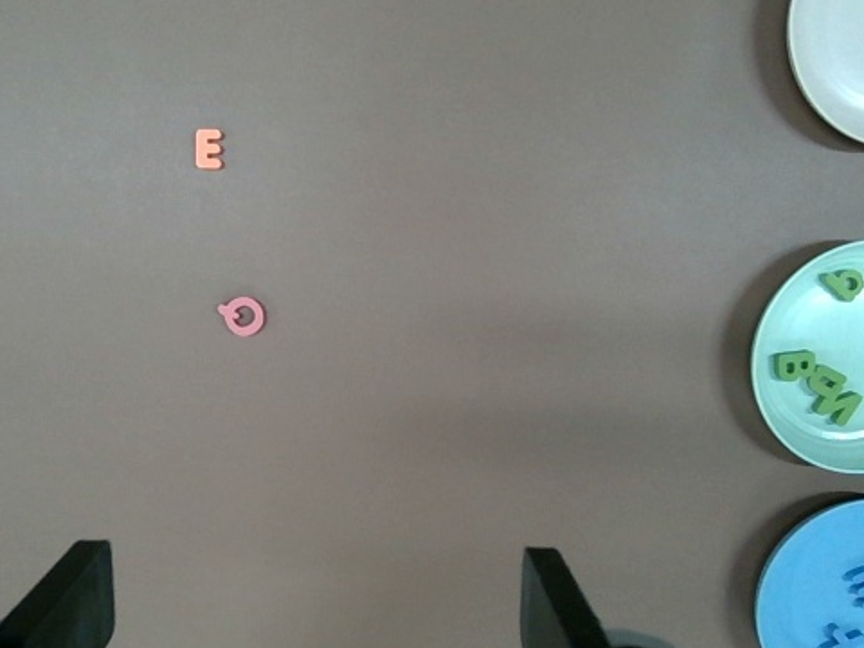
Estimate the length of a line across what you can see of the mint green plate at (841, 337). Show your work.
Real size ≈ 19.0 cm
Endpoints: (841, 247), (841, 470)
Size in pixels = 470 − 247 = 223 px
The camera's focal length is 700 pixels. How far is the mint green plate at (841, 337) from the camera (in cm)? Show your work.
Distance = focal length × real size / size in pixels = 700 × 19.0 / 223 = 59.6 cm
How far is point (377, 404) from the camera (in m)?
0.60
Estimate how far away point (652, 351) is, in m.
0.59
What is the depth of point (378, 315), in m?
0.59
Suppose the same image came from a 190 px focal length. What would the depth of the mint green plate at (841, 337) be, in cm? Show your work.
Distance = focal length × real size / size in pixels = 190 × 19.0 / 223 = 16.2 cm
